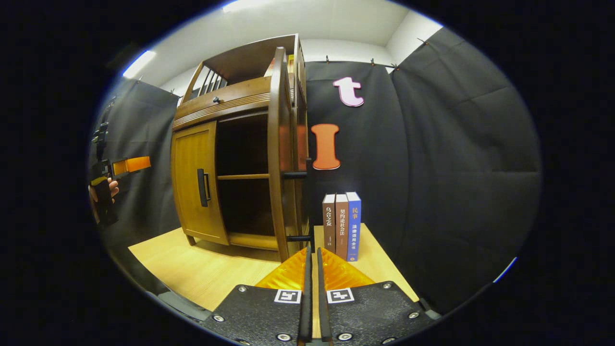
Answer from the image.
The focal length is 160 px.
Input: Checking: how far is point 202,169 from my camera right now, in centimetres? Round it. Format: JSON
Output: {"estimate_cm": 43}
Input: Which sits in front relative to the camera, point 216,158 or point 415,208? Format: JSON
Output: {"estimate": "point 216,158"}
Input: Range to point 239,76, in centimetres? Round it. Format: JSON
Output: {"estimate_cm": 79}
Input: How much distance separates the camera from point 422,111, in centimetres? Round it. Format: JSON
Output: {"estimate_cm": 69}
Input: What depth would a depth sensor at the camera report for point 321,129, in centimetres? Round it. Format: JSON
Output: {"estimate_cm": 89}
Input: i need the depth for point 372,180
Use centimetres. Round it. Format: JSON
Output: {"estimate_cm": 88}
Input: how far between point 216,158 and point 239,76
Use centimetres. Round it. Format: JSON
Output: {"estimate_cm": 83}
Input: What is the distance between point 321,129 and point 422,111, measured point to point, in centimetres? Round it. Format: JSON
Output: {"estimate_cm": 69}
